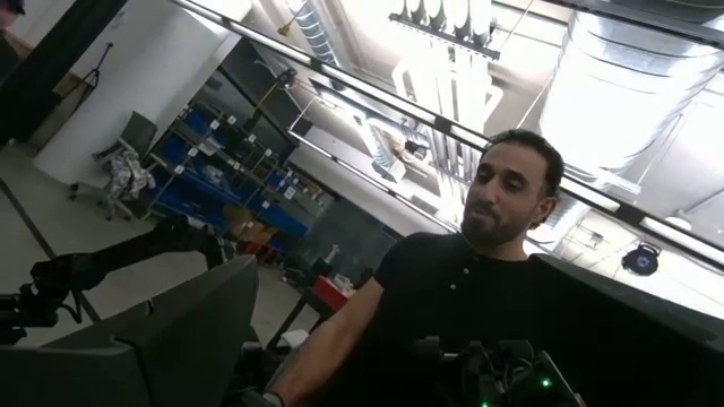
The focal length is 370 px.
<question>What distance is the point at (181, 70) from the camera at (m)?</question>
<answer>4.86 m</answer>
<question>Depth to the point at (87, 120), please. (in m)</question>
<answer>4.51 m</answer>
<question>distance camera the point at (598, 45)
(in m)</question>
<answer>1.64 m</answer>
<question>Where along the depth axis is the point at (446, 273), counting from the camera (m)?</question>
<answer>0.73 m</answer>
